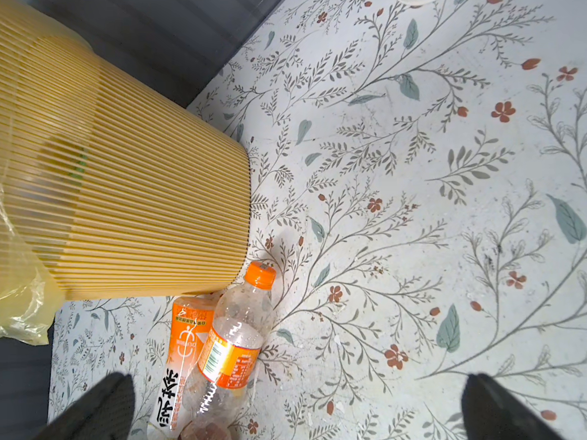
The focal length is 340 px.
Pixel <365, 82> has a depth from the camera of 36 cm.
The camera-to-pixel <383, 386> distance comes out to 29 cm.
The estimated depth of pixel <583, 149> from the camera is 23 cm.
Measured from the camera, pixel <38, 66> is 25 cm away.
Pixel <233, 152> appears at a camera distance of 43 cm.
